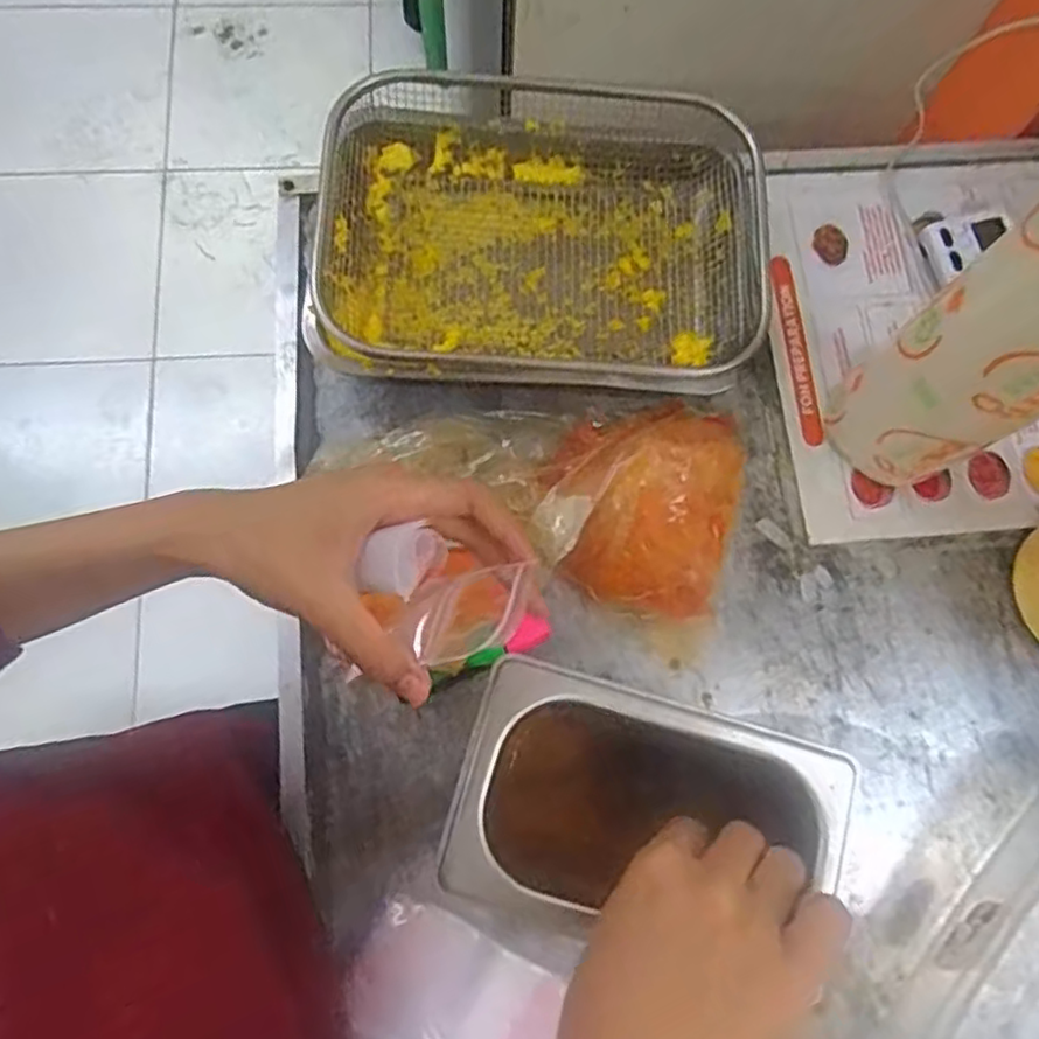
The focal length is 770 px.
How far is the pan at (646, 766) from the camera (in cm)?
41.1
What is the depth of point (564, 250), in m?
0.495
